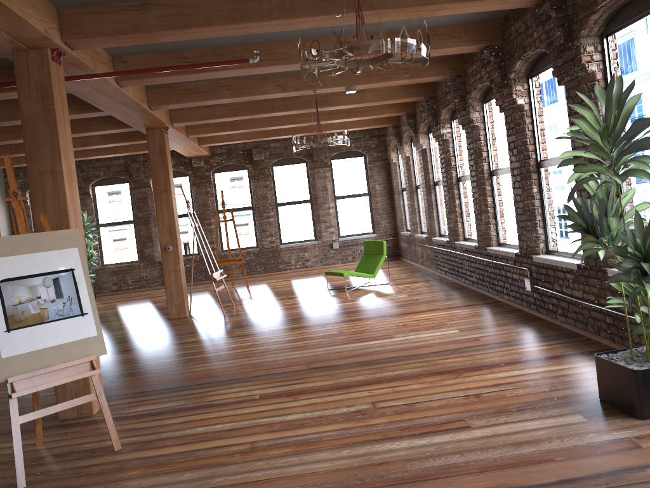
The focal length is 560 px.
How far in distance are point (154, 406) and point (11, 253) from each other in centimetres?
178

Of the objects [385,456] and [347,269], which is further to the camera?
[347,269]

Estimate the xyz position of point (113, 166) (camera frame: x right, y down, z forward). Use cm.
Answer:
(-515, -124, 1367)

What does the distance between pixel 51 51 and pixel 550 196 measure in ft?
16.7

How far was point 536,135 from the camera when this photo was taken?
628 cm

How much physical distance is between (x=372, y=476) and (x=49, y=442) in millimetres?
2590

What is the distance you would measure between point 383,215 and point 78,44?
33.3ft

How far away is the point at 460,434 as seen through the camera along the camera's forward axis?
3511 mm

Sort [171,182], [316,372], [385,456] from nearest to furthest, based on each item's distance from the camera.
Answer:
[385,456] → [316,372] → [171,182]

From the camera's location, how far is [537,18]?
5.13m

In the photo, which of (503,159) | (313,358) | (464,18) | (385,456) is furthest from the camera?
(503,159)

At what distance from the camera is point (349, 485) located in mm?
3033

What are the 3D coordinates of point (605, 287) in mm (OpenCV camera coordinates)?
(2468, 612, 4951)

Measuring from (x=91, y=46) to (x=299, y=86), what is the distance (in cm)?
331

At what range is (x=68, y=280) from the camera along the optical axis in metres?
4.02

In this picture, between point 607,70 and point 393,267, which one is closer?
point 607,70

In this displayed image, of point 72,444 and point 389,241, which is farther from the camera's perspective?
point 389,241

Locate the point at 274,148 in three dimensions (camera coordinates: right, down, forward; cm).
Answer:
(-125, -172, 1393)

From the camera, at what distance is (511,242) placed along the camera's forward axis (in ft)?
24.2

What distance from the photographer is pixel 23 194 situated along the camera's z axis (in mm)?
13537

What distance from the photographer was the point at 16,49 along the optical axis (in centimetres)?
461

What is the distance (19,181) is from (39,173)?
401 inches

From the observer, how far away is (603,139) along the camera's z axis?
3.36 m
